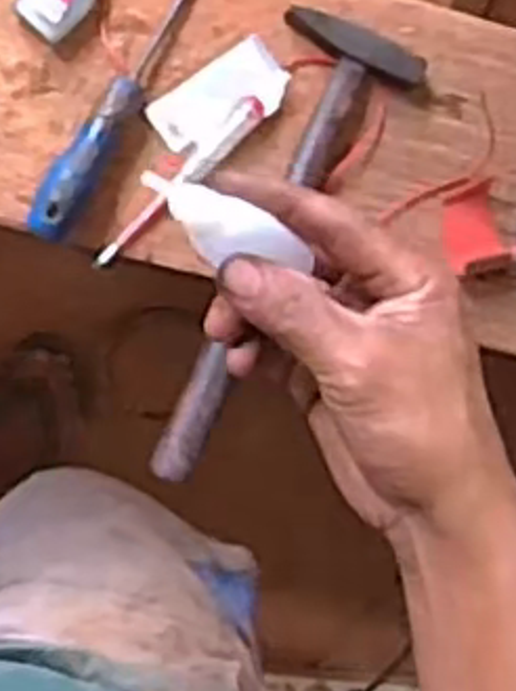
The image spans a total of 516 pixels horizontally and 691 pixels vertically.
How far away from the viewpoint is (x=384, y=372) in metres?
0.459

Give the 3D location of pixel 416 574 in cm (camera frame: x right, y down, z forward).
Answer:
(6.1, 8.9, 49.1)

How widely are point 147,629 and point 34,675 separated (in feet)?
0.362

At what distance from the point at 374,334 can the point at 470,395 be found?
4.4 cm

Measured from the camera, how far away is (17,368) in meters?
1.390

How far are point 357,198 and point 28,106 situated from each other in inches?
8.08

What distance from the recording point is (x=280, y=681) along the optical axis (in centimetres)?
145.4

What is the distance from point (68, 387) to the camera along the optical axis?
144.0 centimetres

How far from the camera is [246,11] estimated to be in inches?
29.19

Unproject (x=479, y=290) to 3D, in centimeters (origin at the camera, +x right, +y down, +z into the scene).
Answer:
(13.5, -3.4, 76.4)

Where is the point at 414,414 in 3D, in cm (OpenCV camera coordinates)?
(5.7, 2.5, 46.0)

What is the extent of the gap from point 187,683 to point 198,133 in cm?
31.1

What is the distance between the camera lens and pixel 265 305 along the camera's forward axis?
0.464m

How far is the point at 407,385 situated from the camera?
1.510 ft

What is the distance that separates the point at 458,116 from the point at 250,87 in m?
0.133

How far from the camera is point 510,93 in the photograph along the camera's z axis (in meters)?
0.761

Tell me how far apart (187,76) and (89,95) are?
0.060m

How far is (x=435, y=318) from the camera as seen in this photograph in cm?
47.6
